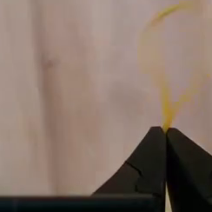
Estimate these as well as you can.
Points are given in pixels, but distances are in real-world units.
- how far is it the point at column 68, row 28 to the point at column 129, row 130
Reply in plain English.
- Close to 0.095 m.
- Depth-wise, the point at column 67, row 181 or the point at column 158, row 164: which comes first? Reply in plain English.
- The point at column 158, row 164, it seems.
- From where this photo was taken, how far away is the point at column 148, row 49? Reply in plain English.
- Depth: 0.220 m.
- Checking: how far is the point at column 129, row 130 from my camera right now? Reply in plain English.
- The camera is 0.225 m from the point at column 129, row 130.
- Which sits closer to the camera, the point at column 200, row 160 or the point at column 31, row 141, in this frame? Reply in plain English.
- Should be the point at column 200, row 160.
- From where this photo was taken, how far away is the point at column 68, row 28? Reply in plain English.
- The camera is 0.225 m from the point at column 68, row 28.
